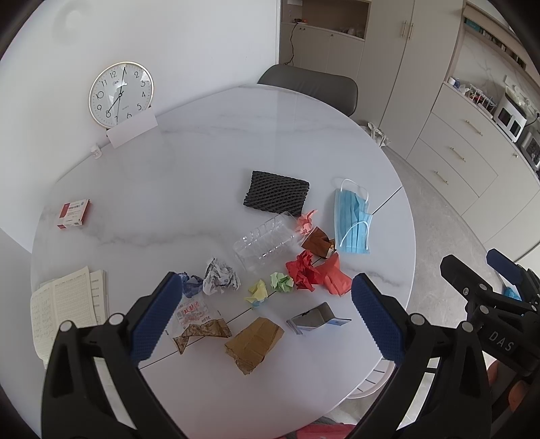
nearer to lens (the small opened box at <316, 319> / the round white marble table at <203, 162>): the small opened box
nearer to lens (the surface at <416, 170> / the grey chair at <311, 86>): the grey chair at <311, 86>
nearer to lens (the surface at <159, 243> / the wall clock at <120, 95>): the surface at <159, 243>
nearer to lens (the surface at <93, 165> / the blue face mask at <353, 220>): the blue face mask at <353, 220>
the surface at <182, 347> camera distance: 26.1 centimeters
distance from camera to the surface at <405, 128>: 144.7 centimeters
